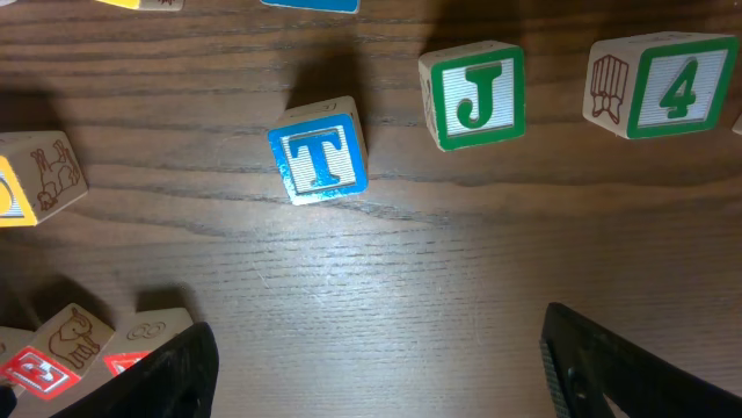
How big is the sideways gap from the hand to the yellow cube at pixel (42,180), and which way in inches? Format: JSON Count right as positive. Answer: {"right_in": -5.1}
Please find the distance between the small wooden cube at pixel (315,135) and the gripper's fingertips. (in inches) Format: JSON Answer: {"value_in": 2.8}
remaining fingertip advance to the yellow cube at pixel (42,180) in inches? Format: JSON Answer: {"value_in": 2.6}
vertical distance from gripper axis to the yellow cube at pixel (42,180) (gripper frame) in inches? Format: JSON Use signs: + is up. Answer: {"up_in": 0.8}
